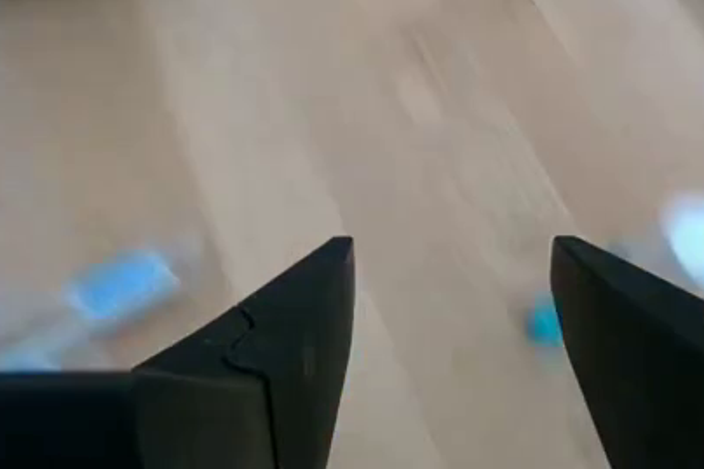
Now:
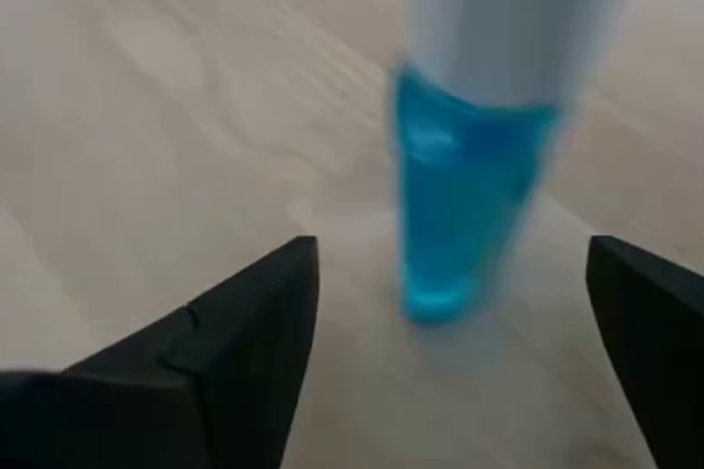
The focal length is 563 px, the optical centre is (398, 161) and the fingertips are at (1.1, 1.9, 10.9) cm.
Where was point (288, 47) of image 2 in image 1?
[502, 143]
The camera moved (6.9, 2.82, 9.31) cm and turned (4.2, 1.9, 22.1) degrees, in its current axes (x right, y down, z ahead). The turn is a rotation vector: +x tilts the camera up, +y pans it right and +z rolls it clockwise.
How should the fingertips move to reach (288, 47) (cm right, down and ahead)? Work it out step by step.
Match in image 1: (502, 143)
Lens distortion: small
Corrected for the turn = (502, 143) rotated by (-4.2, -1.9, -22.1) degrees = (477, 149)
Shift in x = 477 - 288 = 189 px
Pixels from centre = 477 - 398 = 79 px
Depth = (focal length * move right - pixels from centre * move ahead) / shift = (563 * 6.9 - 79 * 9.31) / 189 = (3884.7 - 735.49) / 189 = 3149.21 / 189 = 16.7 cm
Right of the camera = (x - centre x) * depth / focal length = (288 - 398) * 16.7 / 563 = -3.3 cm
Down from the camera = (y - centre y) * depth / focal length = (47 - 161) * 16.7 / 563 = -3.4 cm
Offset = (right, down, depth) - fingertips = (-3.3, -3.4, 16.7) - (1.1, 1.9, 10.9) = (-4.4, -5.3, 5.8) cm
Is that point where the fingertips would close? no
